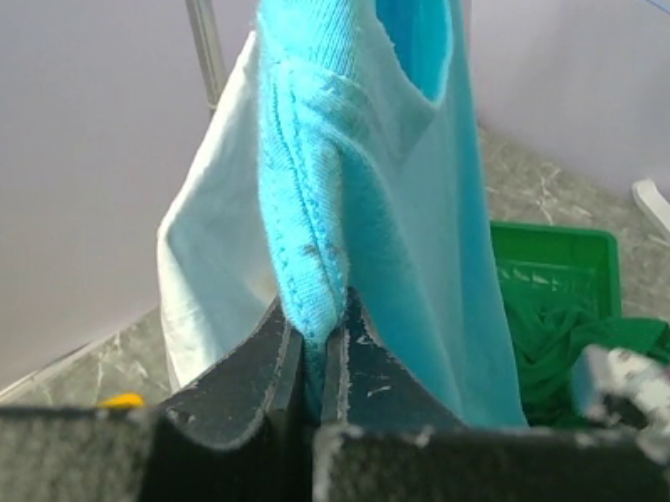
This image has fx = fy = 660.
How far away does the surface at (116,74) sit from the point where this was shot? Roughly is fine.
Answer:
0.71 meters or so.
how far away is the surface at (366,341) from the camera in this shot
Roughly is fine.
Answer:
I'd estimate 0.11 meters.
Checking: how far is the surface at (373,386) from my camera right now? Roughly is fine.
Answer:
0.09 meters from the camera.
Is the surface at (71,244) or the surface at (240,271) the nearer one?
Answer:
The surface at (240,271), by the look of it.
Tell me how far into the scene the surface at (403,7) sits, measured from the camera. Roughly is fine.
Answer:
It's roughly 0.19 meters from the lens.
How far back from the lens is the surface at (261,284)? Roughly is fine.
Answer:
Its depth is about 0.59 meters.
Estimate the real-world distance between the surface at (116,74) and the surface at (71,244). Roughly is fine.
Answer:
Roughly 0.21 meters in a straight line.
